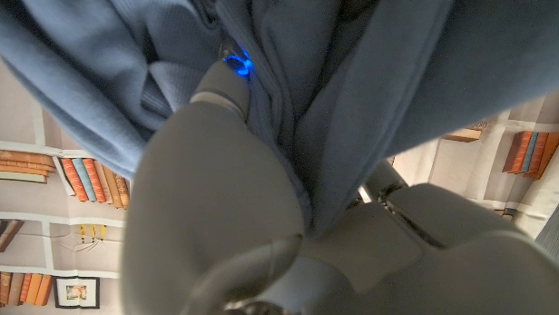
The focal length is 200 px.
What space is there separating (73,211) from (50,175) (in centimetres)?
9.1

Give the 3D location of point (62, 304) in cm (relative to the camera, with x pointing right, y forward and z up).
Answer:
(-59.1, 53.2, -36.8)

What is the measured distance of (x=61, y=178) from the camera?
47.1 centimetres

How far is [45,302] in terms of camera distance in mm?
527

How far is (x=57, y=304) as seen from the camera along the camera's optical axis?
53.1 cm

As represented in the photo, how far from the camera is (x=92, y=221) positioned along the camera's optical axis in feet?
1.65

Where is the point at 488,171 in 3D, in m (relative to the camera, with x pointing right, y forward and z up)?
(0.549, 0.533, -0.034)

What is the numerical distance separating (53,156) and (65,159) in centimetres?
2.4

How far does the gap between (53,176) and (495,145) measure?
3.556ft

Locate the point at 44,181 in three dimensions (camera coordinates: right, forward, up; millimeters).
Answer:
(-552, 468, -51)

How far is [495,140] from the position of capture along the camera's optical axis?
1.695 ft

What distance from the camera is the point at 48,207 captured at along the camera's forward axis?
18.88 inches

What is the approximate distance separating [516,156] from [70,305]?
1240mm

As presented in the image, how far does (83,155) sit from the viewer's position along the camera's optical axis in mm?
473

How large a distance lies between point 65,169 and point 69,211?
10.0 centimetres

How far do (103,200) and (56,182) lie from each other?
102 mm

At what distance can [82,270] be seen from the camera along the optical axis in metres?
0.52

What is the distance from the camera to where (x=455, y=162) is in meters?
0.52
